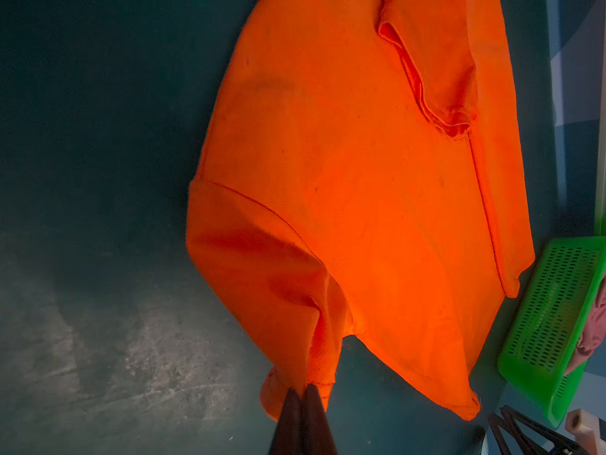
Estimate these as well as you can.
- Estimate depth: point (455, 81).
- ~25.2 centimetres
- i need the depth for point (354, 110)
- ~19.7 centimetres
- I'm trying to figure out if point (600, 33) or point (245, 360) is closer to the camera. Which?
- Point (245, 360)
